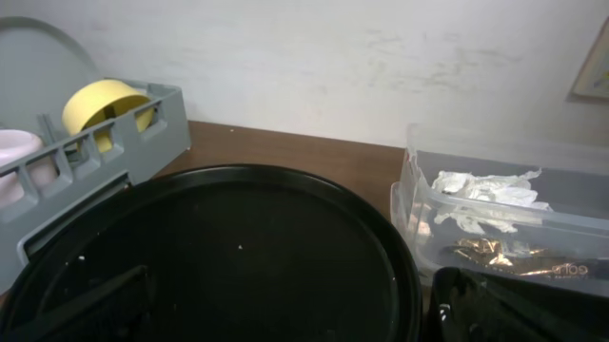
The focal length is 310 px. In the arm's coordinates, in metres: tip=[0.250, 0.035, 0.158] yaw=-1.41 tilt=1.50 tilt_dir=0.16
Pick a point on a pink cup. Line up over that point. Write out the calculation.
Pink cup: at (20, 142)
Going straight down, the gripper lands: below the picture
Gap right in the picture ≈ -0.279 m
Gap up in the picture ≈ 0.212 m
Picture right, in the arm's axes = (cos(yaw), sin(yaw)) = (cos(-1.41), sin(-1.41)) = (0.160, -0.987)
Picture up, in the arm's axes = (-sin(yaw), cos(yaw)) = (0.987, 0.160)
Move = gap right * picture right + gap up * picture up = -0.279 * (0.160, -0.987) + 0.212 * (0.987, 0.160) = (0.165, 0.309) m
New position = tip + move = (0.250, 0.035) + (0.165, 0.309) = (0.415, 0.344) m
Length of the move = sqrt(0.165^2 + 0.309^2) = 0.350 m
Lined up before the move (within 0.02 m)? 0.350 >= 0.02, so no
